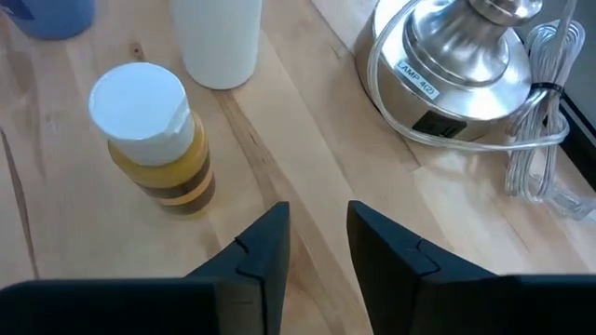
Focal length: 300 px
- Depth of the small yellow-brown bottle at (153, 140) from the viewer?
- The camera sees the small yellow-brown bottle at (153, 140) at a depth of 0.087 m.
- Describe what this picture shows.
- Beyond a gripper's two dark fingers, a wooden surface holds a yellow-brown bottle with a white cap, a white container, part of a blue item, and a silver metal object with a pale cord.
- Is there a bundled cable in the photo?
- Yes, there is.
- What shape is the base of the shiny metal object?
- Round
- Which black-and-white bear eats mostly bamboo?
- The giant panda
